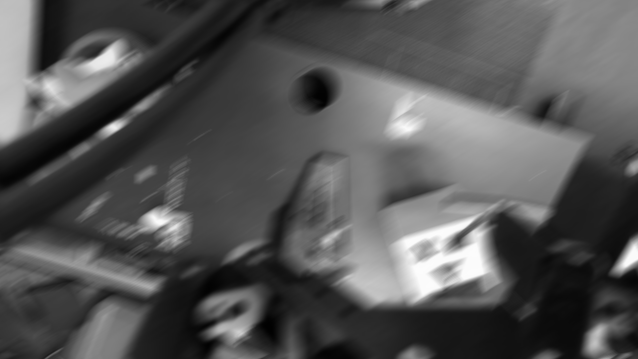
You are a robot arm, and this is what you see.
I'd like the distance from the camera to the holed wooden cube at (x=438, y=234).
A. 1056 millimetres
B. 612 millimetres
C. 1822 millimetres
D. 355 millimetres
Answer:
B. 612 millimetres
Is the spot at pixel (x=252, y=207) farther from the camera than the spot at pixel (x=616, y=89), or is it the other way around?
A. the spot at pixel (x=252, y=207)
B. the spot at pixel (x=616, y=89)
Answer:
B. the spot at pixel (x=616, y=89)
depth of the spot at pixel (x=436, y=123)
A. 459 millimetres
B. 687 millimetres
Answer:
B. 687 millimetres
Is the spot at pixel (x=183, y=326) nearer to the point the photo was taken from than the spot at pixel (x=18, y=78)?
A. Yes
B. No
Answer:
A. Yes
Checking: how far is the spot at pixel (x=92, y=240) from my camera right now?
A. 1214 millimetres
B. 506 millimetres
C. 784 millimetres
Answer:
C. 784 millimetres
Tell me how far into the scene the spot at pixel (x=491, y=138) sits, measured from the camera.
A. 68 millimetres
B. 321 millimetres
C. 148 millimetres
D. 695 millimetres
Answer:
D. 695 millimetres
